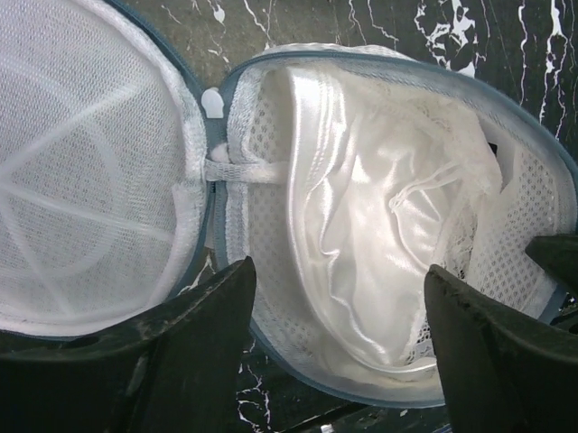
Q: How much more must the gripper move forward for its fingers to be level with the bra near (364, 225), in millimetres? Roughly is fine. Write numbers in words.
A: forty millimetres
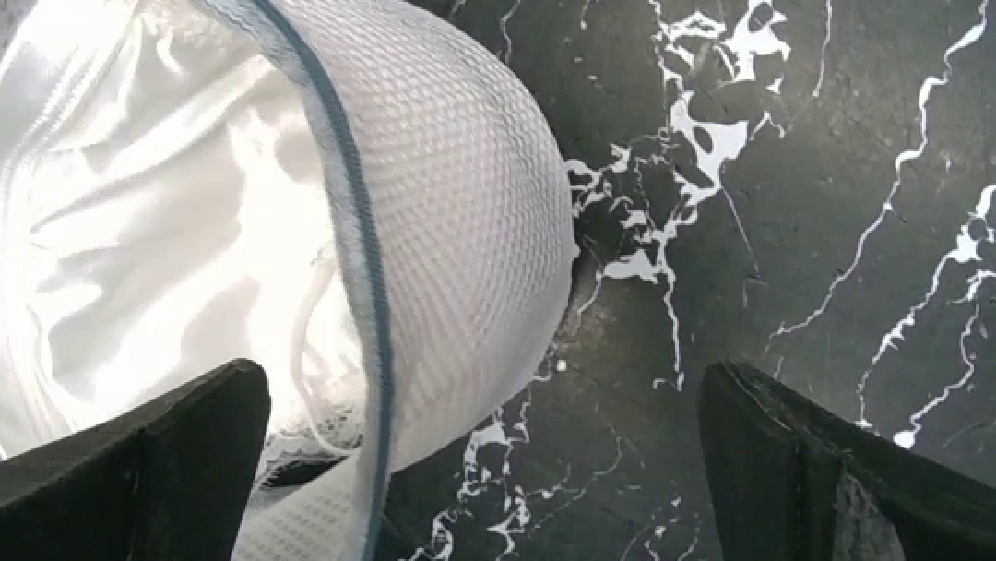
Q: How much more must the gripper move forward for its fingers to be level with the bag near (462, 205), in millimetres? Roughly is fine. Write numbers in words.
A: fifty millimetres
